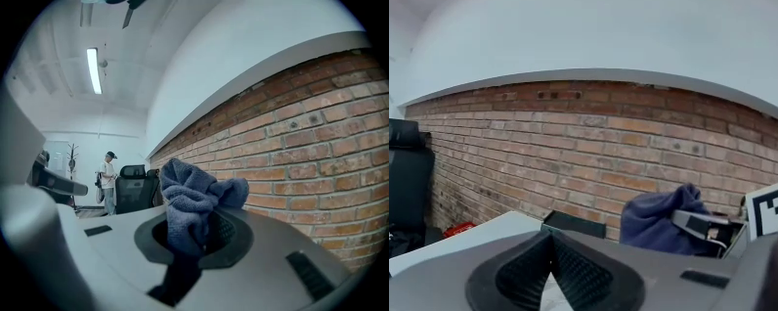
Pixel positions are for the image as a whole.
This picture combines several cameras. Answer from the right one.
Tell me how far into the scene point 513,102 sits, measured from the camera. Report lengths in inches. Leave out the unit.

29.2

Say the depth of point 527,81. Report lengths in inches. Leave out the unit.

26.9

Which of the two, point 470,113 or point 572,187, is further from the camera?

point 470,113

Is the separation between point 468,56 and the camera under 10 in? Answer yes or no.

No

distance from camera to point 598,171 in inches? Leave out the unit.

25.2

What's the z-distance of point 523,109 from the camera in inches? Leave out the unit.

28.6

